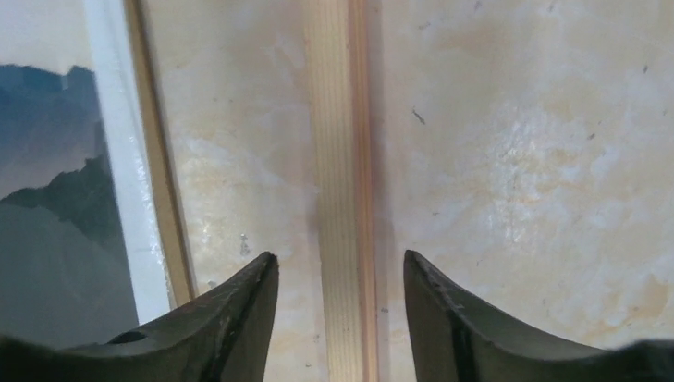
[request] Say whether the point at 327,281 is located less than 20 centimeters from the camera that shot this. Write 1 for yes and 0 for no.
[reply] 1
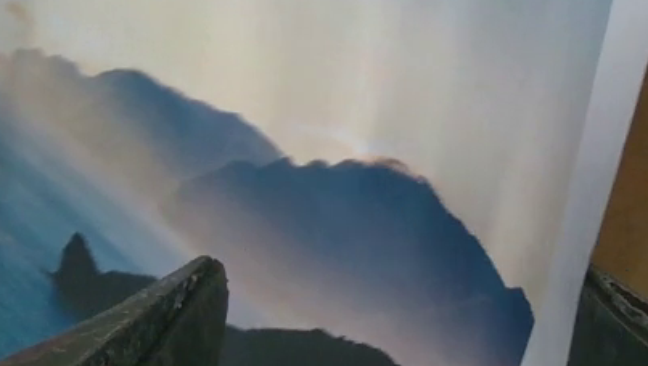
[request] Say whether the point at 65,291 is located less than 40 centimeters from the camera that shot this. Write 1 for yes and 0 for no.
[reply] 1
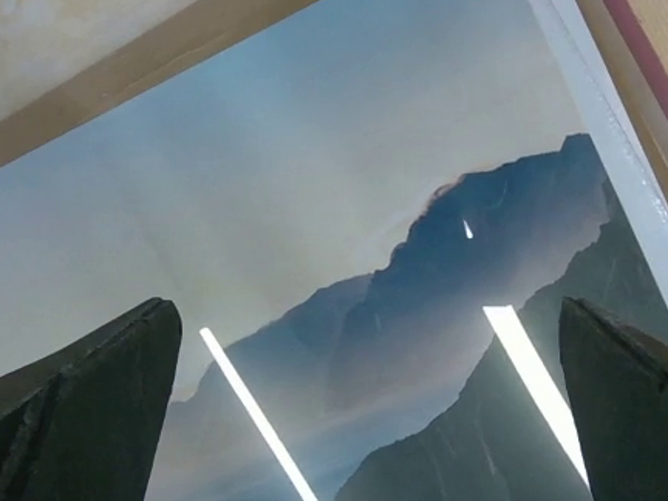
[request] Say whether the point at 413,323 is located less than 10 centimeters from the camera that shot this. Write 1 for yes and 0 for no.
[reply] 0
